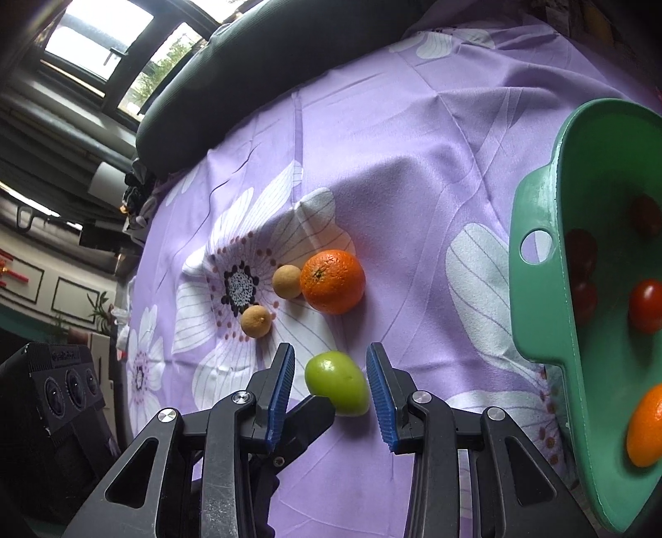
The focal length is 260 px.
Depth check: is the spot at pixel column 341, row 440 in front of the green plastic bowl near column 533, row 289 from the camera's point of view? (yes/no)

No

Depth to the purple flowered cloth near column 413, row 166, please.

Approximately 14.9cm

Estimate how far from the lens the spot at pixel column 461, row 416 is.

Approximately 7.2cm

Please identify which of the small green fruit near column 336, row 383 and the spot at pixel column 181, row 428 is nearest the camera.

The spot at pixel column 181, row 428

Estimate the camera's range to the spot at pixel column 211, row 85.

Approximately 36.3cm

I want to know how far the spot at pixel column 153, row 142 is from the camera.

Approximately 46.8cm

